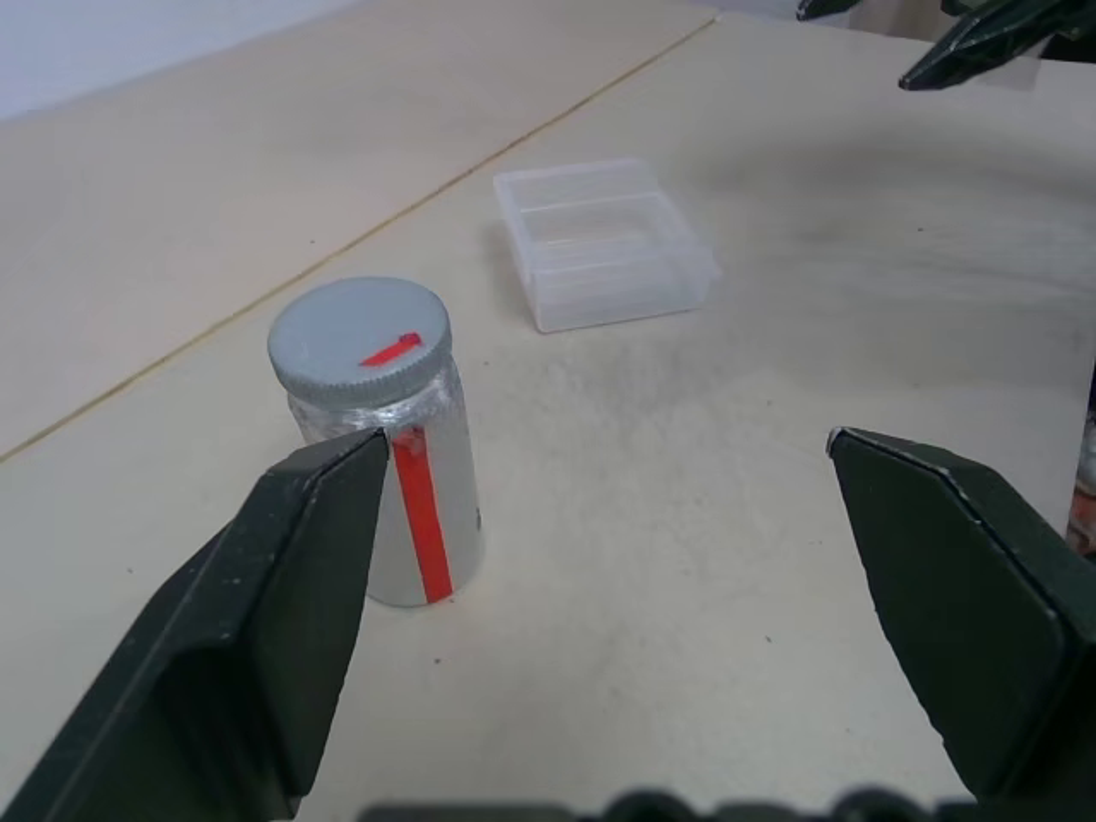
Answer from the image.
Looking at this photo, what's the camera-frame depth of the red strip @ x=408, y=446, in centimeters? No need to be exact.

The estimated depth of the red strip @ x=408, y=446 from the camera is 19 centimeters.

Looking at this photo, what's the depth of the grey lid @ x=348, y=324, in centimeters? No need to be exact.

The estimated depth of the grey lid @ x=348, y=324 from the camera is 18 centimeters.

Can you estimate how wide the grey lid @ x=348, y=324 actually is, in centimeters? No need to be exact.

Measured across, the grey lid @ x=348, y=324 comes to 5 centimeters.

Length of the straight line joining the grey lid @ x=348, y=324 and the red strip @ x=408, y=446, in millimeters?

The grey lid @ x=348, y=324 and the red strip @ x=408, y=446 sit about 37 millimeters from each other.

